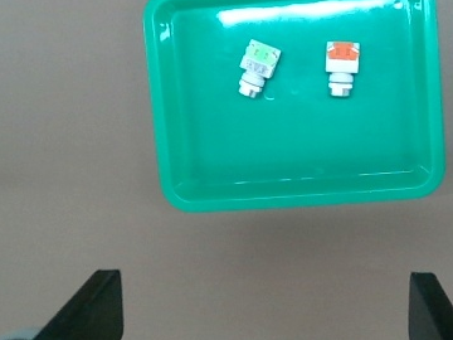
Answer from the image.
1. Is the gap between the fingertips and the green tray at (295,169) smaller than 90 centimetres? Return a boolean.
true
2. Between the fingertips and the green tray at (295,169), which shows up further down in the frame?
the fingertips
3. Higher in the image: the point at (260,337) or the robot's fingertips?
the robot's fingertips
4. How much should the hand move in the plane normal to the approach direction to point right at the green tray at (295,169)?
0.6 centimetres to the right; 6.1 centimetres down
